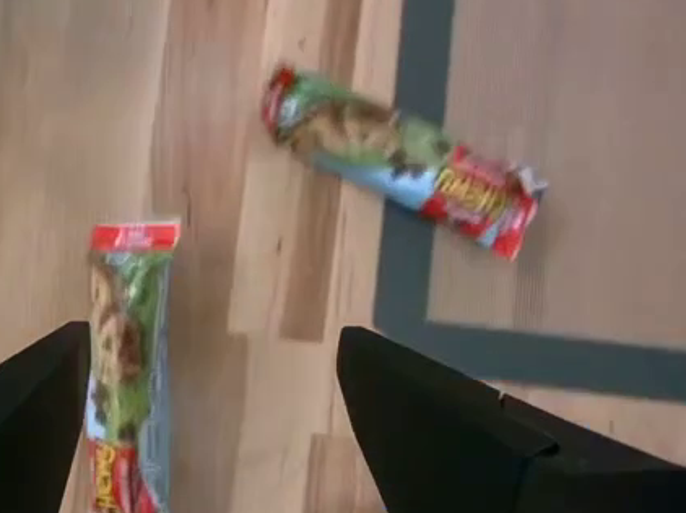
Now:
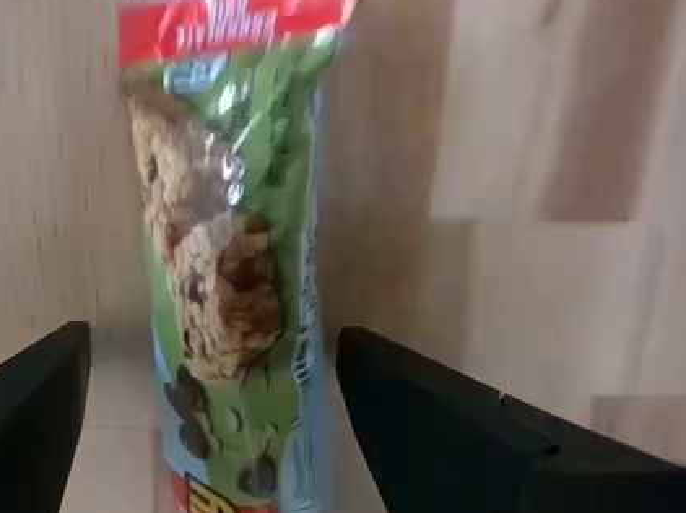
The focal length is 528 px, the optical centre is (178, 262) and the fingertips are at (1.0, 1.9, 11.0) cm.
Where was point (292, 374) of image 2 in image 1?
[148, 390]
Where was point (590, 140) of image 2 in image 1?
[300, 302]
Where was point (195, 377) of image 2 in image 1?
[103, 383]
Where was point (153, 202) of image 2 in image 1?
[96, 306]
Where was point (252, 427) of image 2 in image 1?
[126, 406]
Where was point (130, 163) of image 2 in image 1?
[88, 289]
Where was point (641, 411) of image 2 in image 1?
[337, 445]
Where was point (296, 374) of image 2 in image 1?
[150, 391]
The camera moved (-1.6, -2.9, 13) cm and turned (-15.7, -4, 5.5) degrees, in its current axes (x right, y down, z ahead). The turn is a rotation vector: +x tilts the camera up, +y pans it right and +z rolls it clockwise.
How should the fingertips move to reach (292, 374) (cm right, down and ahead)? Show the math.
In image 1: (148, 390)
Lens distortion: small
Without the rotation = (148, 390) rotated by (15.7, 4, -5.5) degrees = (191, 243)
Shift in y = 243 − 374 = -131 px
Pixels from centre = 243 − 262 = -19 px
Depth = (focal length × move down − pixels from centre × move ahead) / shift = (528 × (-2.9) − (-19) × 13) / (-131) = (-1531.2 − (-247)) / (-131) = -1284.2 / (-131) = 9.8 cm
Right of the camera = (x − centre x) × depth / focal length = (292 − 178) × 9.8 / 528 = 2.1 cm
Down from the camera = (y − centre y) × depth / focal length = (374 − 262) × 9.8 / 528 = 2.1 cm
Offset = (right, down, depth) − fingertips = (2.1, 2.1, 9.8) − (1.0, 1.9, 11.0) = (1.1, 0.2, -1.2) cm
Between the fingers? yes
